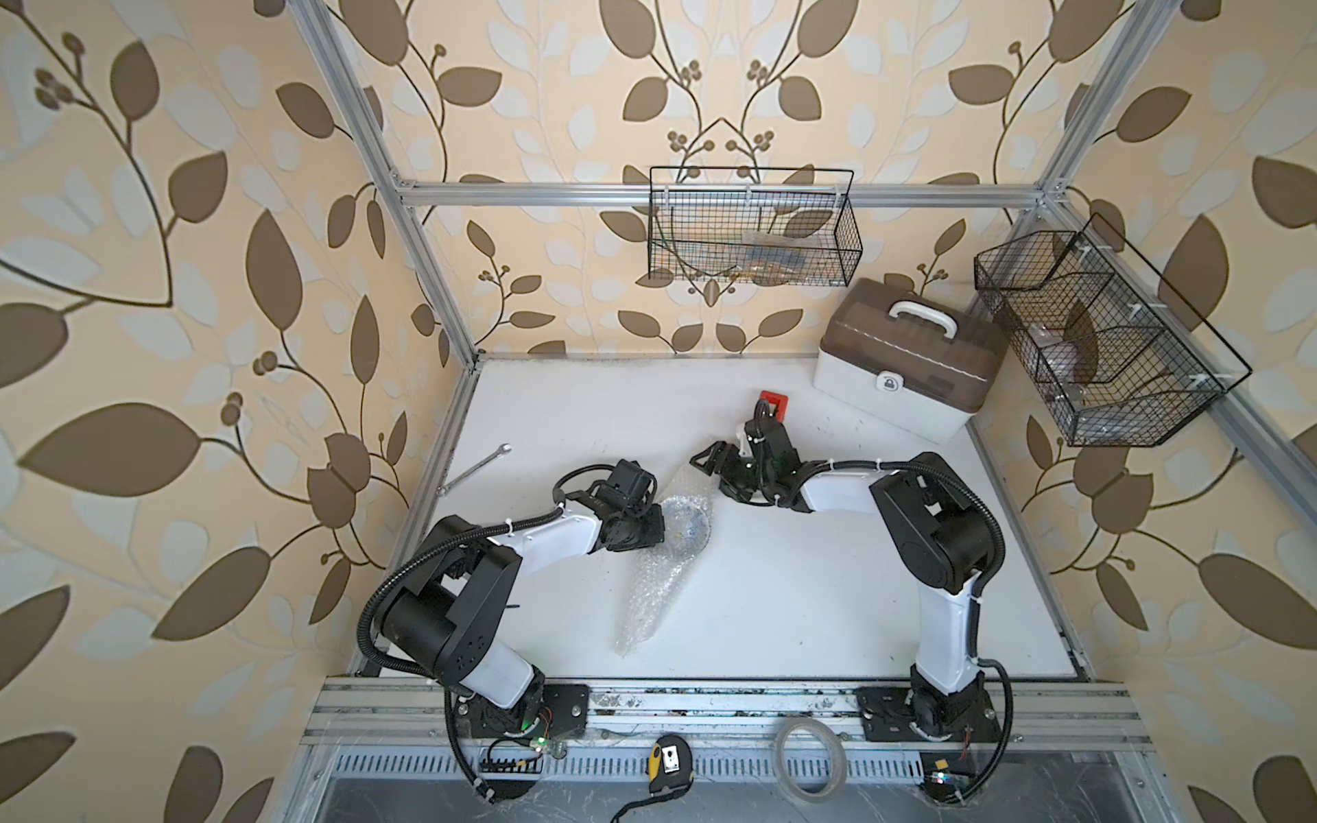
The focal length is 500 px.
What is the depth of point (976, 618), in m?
0.569
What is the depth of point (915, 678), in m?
0.678
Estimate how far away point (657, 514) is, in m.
0.829
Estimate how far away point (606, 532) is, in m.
0.671
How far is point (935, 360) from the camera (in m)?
0.925
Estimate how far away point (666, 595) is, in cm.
82.1
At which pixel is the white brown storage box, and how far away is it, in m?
(920, 364), 0.931 m
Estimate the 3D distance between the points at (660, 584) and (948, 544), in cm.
44.3
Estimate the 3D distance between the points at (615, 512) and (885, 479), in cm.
34.3
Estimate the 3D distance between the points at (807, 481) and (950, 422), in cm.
42.1
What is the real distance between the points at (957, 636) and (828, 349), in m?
0.620
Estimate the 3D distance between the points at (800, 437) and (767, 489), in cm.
32.7
